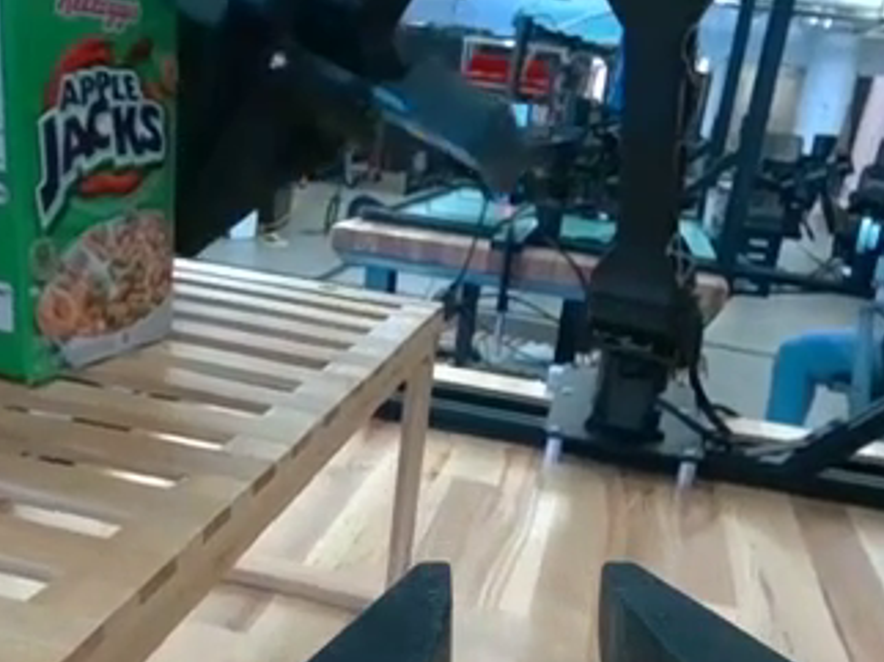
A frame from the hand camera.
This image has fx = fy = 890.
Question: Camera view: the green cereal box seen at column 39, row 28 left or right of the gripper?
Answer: left

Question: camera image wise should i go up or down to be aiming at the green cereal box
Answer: up

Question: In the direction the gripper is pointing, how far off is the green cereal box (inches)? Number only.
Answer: 6.3

